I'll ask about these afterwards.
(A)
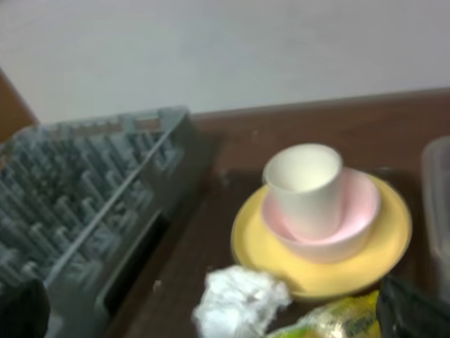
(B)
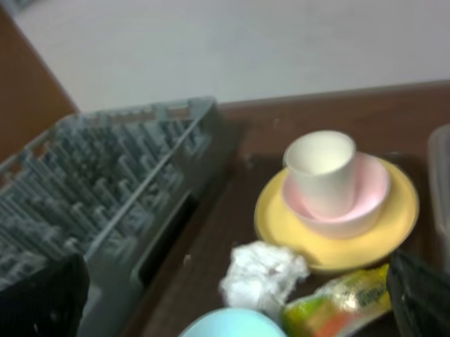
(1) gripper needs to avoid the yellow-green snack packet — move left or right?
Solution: Left
